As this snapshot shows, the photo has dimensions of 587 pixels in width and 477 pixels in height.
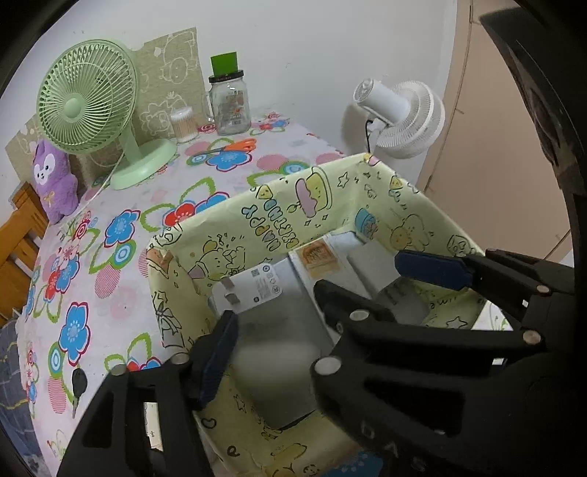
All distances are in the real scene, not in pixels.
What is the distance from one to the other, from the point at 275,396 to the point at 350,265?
127mm

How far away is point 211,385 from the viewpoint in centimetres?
6.7

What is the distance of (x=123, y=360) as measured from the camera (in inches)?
6.54

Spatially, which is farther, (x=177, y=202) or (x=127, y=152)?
(x=127, y=152)

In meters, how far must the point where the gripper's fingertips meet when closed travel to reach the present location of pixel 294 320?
0.062

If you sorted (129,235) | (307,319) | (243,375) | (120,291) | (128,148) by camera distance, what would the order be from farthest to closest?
(128,148), (129,235), (120,291), (307,319), (243,375)

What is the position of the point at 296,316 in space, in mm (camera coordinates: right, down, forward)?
(1, 52, 191)

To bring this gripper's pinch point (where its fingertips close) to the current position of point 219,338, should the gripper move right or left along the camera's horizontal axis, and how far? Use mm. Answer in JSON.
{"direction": "left", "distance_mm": 31}

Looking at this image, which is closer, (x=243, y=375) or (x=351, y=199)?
(x=243, y=375)

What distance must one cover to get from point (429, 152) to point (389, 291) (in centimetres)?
116.0

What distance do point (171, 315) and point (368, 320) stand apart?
0.316 feet

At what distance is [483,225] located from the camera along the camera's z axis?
0.815 meters

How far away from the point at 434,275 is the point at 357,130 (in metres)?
0.806

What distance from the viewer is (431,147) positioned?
93.1 centimetres

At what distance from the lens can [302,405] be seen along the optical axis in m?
0.145

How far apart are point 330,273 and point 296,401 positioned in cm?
10.8

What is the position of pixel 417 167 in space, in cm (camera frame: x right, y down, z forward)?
(68.9, -50.2, 107.2)

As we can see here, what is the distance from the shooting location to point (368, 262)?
192 mm

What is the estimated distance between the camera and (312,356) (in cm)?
17.0

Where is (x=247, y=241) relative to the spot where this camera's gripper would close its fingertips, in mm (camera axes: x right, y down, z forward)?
(-37, -46, 40)

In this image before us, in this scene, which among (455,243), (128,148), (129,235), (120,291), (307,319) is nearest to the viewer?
(455,243)

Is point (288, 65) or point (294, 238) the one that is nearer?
point (294, 238)

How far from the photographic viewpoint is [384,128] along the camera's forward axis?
0.580 metres

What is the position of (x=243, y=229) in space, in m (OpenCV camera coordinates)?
(-0.038, -0.020, 0.160)

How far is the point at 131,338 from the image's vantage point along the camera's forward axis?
0.181 metres

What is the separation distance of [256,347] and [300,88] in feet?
2.182

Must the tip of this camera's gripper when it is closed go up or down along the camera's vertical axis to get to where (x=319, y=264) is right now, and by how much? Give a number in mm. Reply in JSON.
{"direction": "up", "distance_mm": 28}
